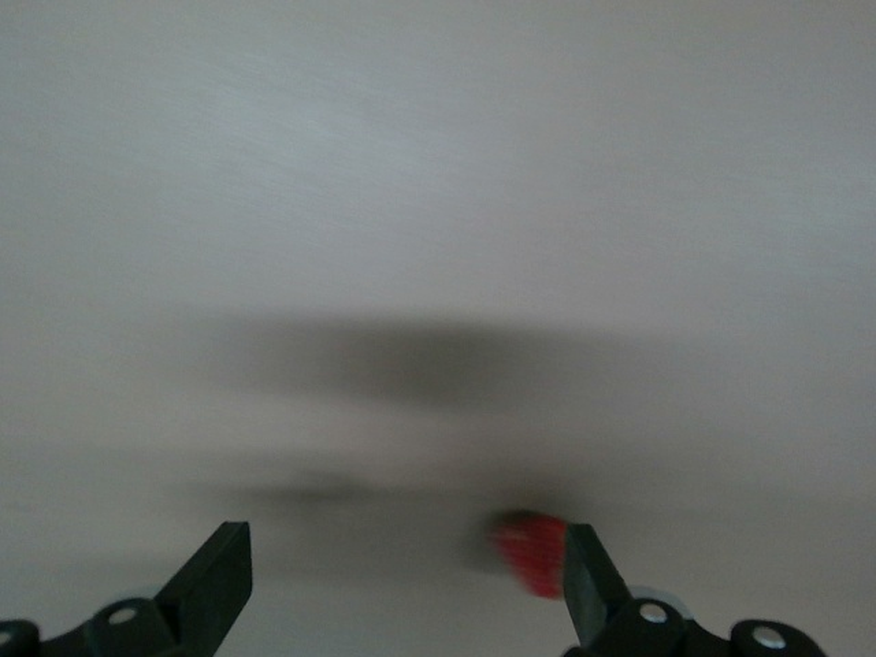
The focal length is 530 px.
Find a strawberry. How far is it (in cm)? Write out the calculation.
Location: (527, 539)
Edges: (524, 586), (529, 512)
Span in the image = sqrt((529 - 524)**2 + (586 - 512)**2) = 74 px
True span ~ 3.0 cm
Distance = focal length * true span / span in the image = 530 * 3.0 / 74 = 21.5 cm
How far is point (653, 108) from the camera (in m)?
0.198
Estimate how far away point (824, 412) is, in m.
0.224
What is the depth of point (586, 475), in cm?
22.0
